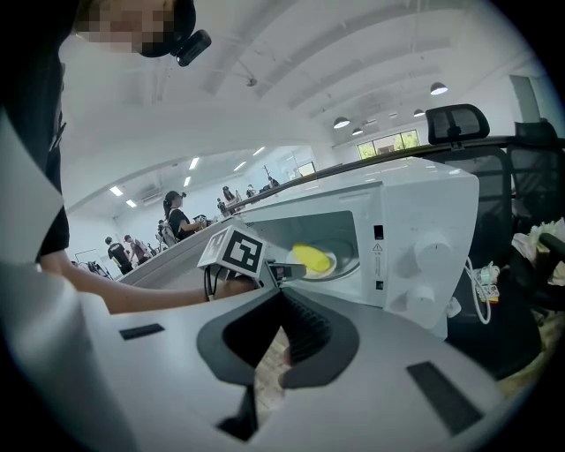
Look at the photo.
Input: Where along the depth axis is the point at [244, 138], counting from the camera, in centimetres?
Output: 277.3 centimetres.
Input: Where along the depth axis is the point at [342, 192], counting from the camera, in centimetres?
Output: 16.3 centimetres.
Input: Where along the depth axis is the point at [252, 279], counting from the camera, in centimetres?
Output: 18.4 centimetres.
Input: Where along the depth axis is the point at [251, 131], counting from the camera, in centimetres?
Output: 287.9 centimetres.
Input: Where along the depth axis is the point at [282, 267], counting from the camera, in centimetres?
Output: 23.2 centimetres.
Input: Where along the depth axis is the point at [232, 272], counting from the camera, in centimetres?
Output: 18.8 centimetres.
